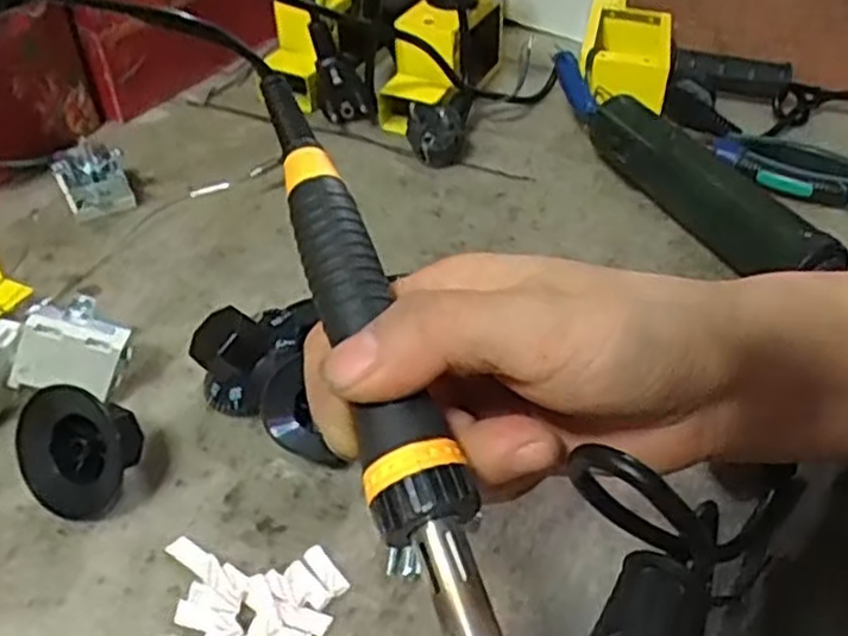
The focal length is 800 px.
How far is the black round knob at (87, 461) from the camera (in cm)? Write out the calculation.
Edges: (79, 387), (79, 521)
Actual size ≈ 5.0 cm
Apparent size = 521 - 387 = 134 px
Distance = focal length · actual size / apparent size = 800 · 5.0 / 134 = 29.9 cm
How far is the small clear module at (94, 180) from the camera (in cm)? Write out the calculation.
Edges: (80, 140), (105, 216)
Actual size ≈ 4.3 cm
Apparent size = √((105 - 80)² + (216 - 140)²) = 80 px
Distance = focal length · actual size / apparent size = 800 · 4.3 / 80 = 43.0 cm
